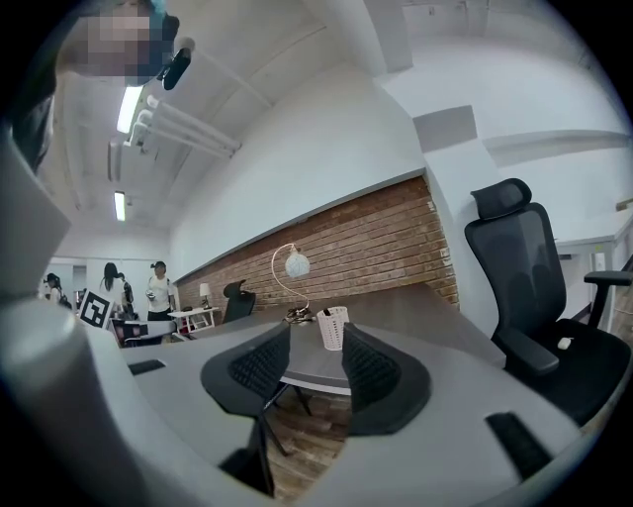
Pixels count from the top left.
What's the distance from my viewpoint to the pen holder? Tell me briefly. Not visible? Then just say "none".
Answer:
Looks like 36.3 centimetres.
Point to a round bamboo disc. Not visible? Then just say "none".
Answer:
none
